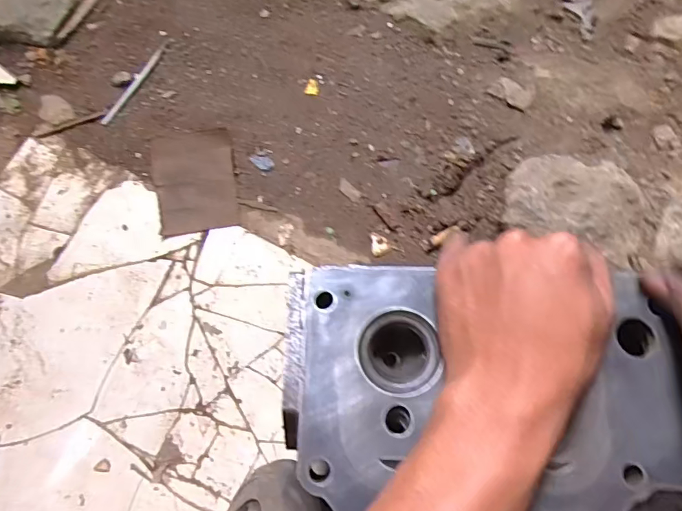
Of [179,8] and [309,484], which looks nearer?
[309,484]

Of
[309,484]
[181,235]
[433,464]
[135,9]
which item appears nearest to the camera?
[433,464]

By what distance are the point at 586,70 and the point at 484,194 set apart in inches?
6.65

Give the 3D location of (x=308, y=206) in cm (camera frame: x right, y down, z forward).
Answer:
(-3.1, -4.6, 44.3)

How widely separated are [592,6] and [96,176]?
52.6cm

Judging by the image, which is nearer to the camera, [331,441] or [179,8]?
[331,441]

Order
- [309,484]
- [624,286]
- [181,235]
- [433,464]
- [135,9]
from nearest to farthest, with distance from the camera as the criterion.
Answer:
[433,464] → [309,484] → [624,286] → [181,235] → [135,9]

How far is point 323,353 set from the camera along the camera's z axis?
28.3cm

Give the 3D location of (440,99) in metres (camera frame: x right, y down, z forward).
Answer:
(0.099, -0.154, 0.467)

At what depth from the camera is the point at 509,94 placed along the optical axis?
1.505 feet

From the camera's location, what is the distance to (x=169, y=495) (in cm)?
39.0

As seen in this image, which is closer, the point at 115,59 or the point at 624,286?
the point at 624,286

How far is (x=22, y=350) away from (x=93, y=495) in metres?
0.137

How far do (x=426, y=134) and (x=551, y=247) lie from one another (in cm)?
24.5

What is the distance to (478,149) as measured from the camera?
45.6 centimetres

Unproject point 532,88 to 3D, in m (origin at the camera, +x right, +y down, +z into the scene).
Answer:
(0.187, -0.163, 0.461)

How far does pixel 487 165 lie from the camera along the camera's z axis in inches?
17.86

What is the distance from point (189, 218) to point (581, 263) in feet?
1.080

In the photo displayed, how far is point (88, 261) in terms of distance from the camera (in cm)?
42.7

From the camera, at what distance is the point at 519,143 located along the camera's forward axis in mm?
446

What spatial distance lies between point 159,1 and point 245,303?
32.6 centimetres

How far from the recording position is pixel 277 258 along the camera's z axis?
431 millimetres

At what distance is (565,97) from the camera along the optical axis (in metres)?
0.463
